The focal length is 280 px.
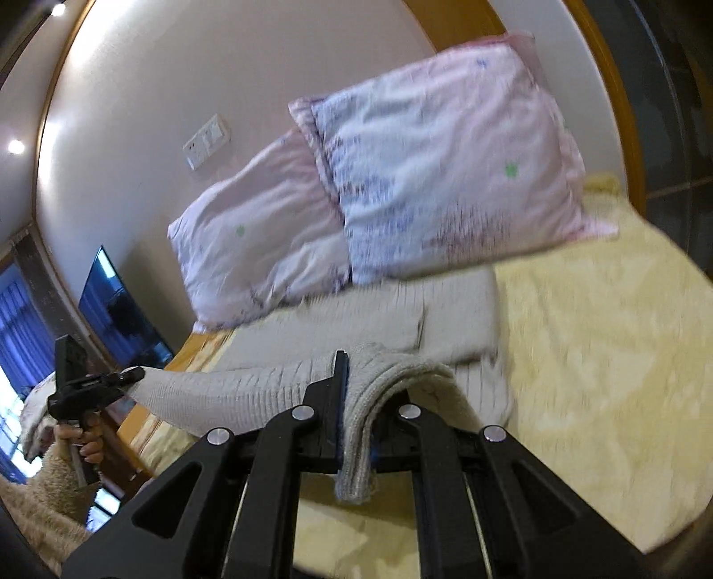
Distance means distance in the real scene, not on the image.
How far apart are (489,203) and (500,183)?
33mm

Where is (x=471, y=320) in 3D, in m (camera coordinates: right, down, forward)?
(0.123, 0.033, 0.273)

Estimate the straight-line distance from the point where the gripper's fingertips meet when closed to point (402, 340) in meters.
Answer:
0.204

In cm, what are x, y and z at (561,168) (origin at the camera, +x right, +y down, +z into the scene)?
(30.9, -18.3, 29.6)

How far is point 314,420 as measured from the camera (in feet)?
0.251

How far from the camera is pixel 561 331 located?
0.219 metres

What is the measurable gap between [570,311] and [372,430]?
10.80 inches

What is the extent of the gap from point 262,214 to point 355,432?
0.493 metres

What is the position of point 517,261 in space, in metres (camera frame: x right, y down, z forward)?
(0.232, -0.040, 0.346)

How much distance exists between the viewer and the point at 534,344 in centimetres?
22.7

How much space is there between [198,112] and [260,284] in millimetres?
496

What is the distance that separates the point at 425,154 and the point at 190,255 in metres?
0.581

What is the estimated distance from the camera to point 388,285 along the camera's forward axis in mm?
438

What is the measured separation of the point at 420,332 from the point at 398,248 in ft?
0.494

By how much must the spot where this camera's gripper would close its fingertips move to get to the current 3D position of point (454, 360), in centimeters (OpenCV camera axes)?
(9.2, 3.1, 11.5)

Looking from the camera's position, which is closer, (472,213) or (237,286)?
(472,213)

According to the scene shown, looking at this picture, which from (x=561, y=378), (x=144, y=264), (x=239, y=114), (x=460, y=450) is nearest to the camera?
(x=460, y=450)

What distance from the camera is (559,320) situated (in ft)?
0.754

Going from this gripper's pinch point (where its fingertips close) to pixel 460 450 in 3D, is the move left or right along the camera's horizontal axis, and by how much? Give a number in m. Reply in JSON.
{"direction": "right", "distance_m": 0.029}

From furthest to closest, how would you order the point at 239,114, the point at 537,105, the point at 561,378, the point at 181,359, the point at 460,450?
the point at 181,359, the point at 239,114, the point at 537,105, the point at 561,378, the point at 460,450

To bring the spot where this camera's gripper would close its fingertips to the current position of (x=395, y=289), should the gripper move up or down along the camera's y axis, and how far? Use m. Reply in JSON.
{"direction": "up", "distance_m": 0.037}

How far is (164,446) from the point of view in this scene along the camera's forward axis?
0.324m

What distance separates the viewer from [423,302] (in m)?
0.369

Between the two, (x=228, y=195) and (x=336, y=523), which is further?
(x=228, y=195)

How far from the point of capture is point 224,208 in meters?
0.508

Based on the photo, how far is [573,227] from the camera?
30.8cm

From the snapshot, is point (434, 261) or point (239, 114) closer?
point (434, 261)
